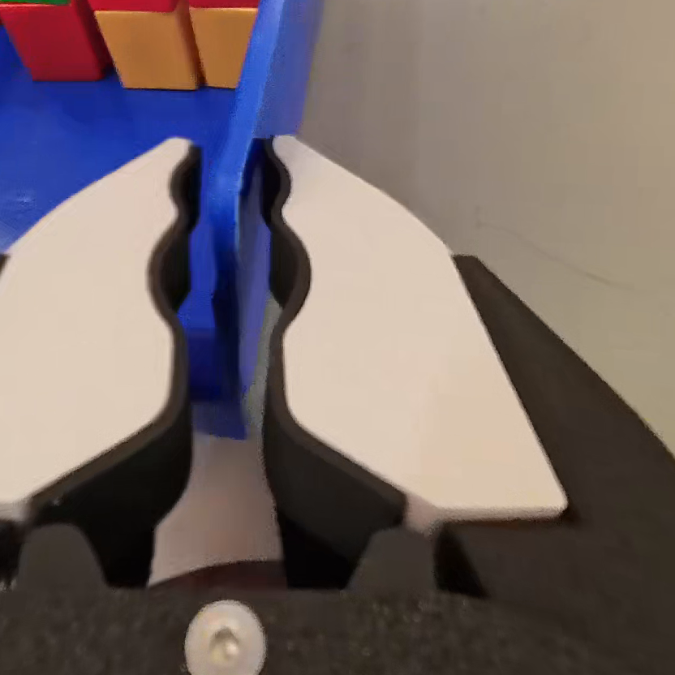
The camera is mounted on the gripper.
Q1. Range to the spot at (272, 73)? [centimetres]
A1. 12.4 centimeters

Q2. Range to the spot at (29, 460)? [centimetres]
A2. 6.7 centimeters

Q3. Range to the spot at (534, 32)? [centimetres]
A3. 25.0 centimeters

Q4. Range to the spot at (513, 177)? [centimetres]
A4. 22.1 centimeters

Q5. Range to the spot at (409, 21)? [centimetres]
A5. 25.5 centimeters

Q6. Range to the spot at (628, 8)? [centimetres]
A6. 25.4 centimeters

